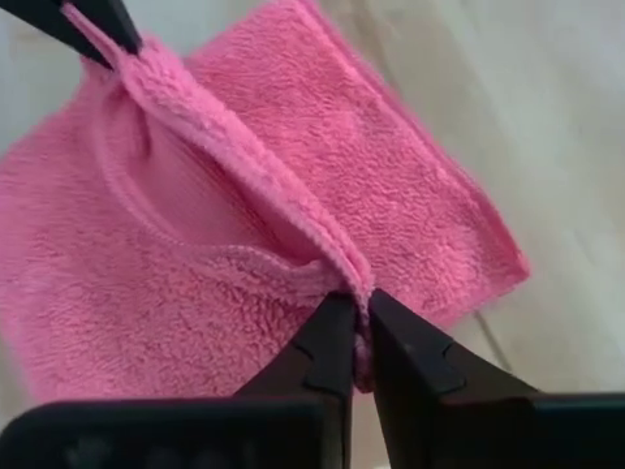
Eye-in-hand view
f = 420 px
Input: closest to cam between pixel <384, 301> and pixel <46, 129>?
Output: pixel <384, 301>
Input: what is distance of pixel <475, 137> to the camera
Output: 15.5 centimetres
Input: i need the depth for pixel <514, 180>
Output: 14.9 centimetres
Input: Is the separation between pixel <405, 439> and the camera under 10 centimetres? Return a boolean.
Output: true
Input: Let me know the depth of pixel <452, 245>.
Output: 13.7 centimetres
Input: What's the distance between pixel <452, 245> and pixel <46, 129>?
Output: 15.5 centimetres
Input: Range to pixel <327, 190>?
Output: 14.8 centimetres
